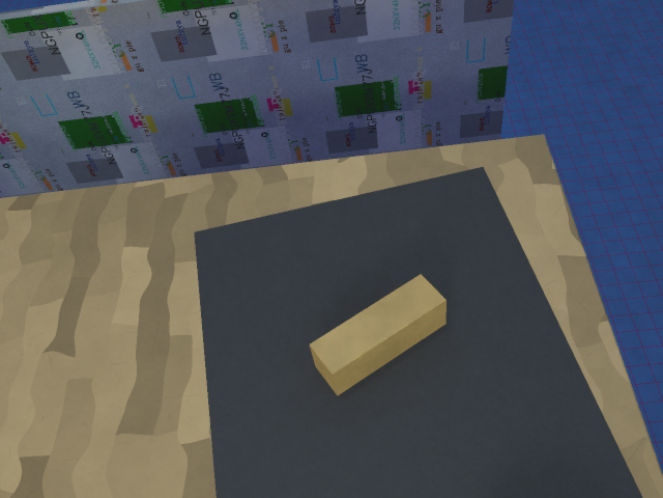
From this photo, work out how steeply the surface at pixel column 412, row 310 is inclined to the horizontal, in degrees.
0
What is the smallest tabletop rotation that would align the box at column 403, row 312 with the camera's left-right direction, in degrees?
33
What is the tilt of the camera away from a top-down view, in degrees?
39
